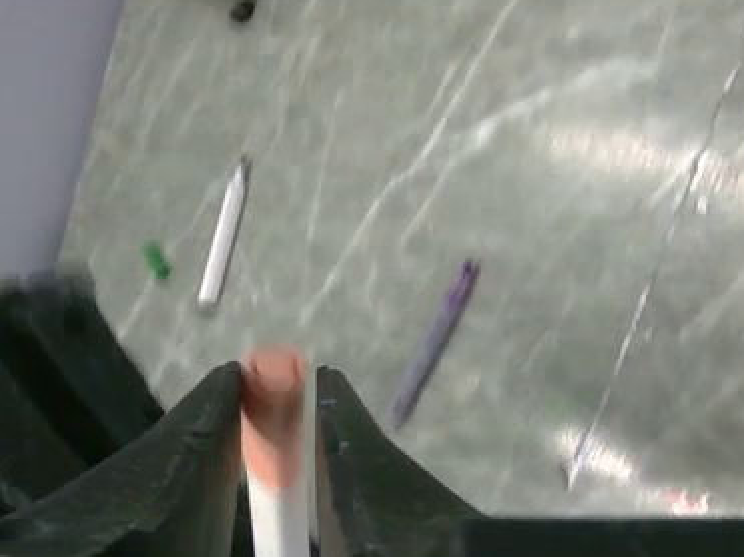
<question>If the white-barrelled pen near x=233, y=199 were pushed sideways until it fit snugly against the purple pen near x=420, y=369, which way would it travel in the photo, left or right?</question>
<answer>right</answer>
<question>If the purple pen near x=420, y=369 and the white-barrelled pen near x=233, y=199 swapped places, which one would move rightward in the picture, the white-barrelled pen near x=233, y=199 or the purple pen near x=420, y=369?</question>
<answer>the white-barrelled pen</answer>
